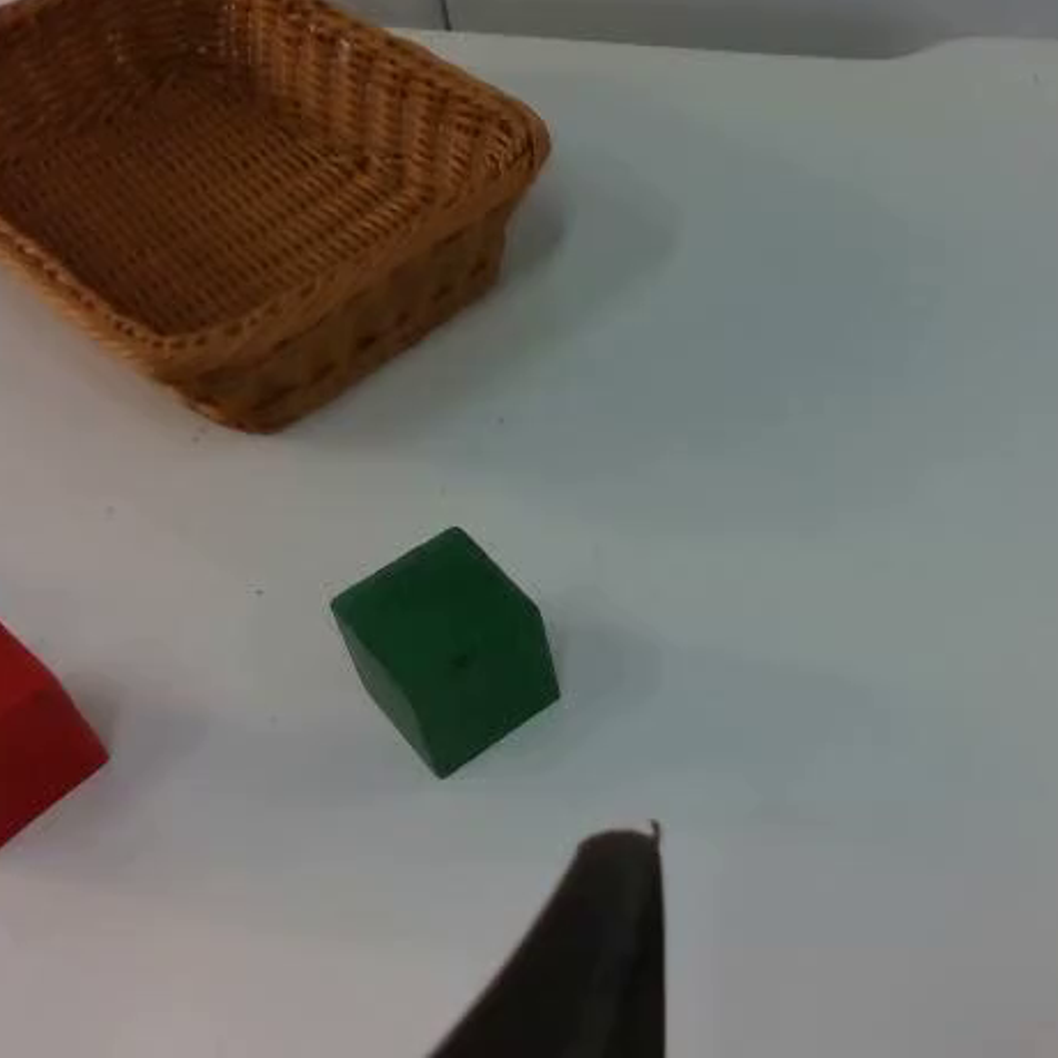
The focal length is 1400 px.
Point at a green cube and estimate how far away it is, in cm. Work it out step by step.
Location: (447, 652)
Edge pixels: (392, 562), (510, 732)
Apparent size = √((510 − 392)² + (732 − 562)²) = 207 px
True size ≈ 6.7 cm
Depth = focal length × true size ÷ apparent size = 1400 × 6.7 ÷ 207 = 45.3 cm
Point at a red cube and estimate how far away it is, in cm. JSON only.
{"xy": [24, 737], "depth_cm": 43.0}
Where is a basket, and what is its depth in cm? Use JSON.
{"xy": [334, 323], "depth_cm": 53.5}
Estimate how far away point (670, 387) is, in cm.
56.8
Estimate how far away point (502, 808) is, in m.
0.445
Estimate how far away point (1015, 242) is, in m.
0.619
